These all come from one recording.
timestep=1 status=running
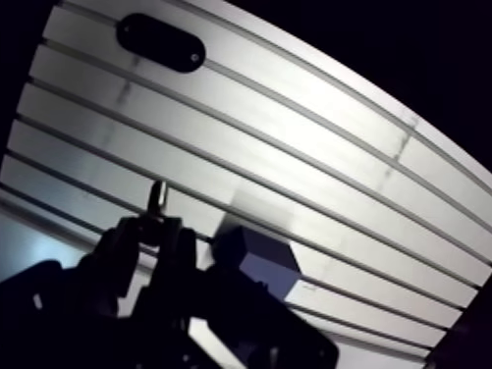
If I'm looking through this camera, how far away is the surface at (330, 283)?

~52.5 centimetres

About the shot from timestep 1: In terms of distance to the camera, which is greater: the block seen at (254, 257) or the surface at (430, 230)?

The surface at (430, 230)

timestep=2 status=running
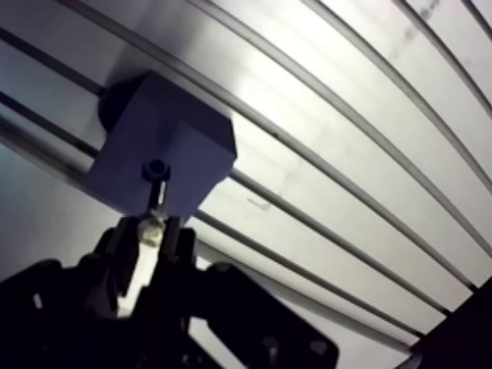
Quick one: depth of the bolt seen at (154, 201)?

~18.7 centimetres

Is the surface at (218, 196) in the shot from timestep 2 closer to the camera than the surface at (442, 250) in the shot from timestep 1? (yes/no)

Yes

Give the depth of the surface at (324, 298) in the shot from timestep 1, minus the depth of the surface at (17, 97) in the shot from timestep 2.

27.1 centimetres

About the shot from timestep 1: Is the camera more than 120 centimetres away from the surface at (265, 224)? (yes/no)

No

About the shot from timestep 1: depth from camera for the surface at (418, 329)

~58.9 centimetres

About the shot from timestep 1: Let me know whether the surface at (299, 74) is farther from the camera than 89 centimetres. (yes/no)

No

